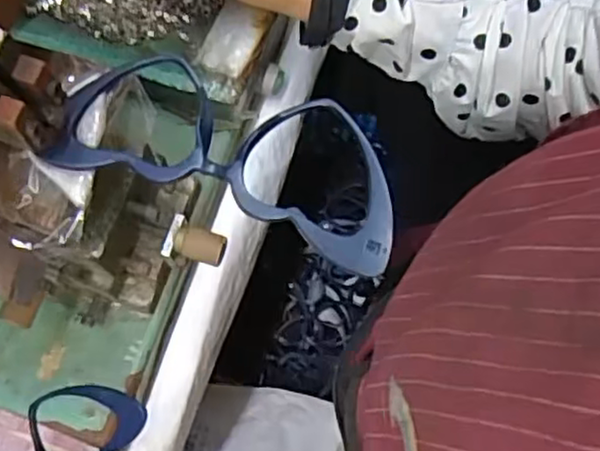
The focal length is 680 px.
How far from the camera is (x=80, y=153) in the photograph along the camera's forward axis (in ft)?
0.896

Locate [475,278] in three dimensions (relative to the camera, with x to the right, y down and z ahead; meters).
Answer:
(0.073, 0.021, 0.302)

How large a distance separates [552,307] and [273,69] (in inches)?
10.52

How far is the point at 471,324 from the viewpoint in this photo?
0.296 meters

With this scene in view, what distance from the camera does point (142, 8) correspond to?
1.444 ft

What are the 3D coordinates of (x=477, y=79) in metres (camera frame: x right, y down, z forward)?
(0.107, -0.091, 0.423)

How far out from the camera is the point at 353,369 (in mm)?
475

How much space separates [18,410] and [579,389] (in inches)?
11.51

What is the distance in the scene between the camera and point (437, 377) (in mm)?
297

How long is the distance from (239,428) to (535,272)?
18.37 inches

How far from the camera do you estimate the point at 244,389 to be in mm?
751

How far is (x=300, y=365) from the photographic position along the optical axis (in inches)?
30.86

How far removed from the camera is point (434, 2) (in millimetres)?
404

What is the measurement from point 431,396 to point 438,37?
8.58 inches

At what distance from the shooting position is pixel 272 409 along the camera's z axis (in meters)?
0.725

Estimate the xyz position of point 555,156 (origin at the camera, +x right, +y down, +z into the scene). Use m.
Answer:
(0.110, -0.032, 0.310)

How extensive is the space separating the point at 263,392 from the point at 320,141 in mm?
371

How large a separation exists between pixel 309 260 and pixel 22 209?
0.548m
